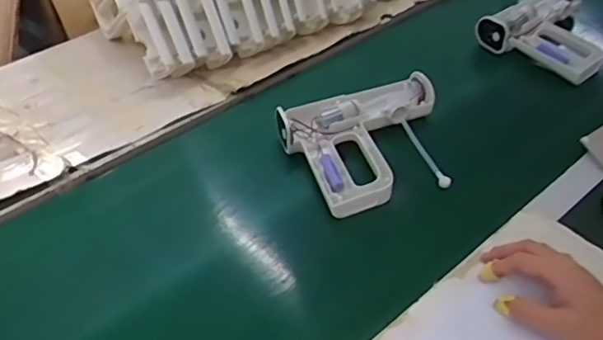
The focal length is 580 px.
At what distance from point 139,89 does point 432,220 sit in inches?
19.39

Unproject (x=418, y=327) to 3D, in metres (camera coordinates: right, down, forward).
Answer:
(0.107, 0.144, 0.532)

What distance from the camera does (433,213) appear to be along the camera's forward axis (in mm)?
679

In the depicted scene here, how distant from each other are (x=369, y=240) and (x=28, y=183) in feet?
1.402

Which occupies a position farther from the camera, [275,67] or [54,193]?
[275,67]

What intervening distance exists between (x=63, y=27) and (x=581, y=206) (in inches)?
36.27

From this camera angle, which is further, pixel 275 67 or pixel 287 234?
pixel 275 67

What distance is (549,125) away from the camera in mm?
797

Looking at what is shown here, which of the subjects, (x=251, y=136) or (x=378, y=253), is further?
(x=251, y=136)

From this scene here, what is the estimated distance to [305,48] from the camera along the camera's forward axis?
0.939 meters

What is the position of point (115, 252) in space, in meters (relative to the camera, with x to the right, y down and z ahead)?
(-0.234, 0.104, 0.730)

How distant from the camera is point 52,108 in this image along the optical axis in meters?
0.870

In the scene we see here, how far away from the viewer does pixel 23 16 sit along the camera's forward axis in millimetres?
1101

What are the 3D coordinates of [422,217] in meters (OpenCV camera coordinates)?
(0.143, 0.056, 0.685)

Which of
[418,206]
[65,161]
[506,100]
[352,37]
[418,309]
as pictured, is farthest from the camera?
[352,37]

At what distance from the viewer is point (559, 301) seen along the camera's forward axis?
0.506 m

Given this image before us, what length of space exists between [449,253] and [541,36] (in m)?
0.384

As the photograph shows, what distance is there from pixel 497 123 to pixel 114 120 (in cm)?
54.2

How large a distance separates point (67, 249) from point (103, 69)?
1.157 feet

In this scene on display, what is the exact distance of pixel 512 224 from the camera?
0.612 meters

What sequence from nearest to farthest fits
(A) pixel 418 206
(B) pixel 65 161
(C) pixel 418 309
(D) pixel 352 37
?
(C) pixel 418 309 < (A) pixel 418 206 < (B) pixel 65 161 < (D) pixel 352 37

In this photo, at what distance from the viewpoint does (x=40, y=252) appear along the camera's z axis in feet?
2.321

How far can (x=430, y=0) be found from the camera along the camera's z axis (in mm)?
1032
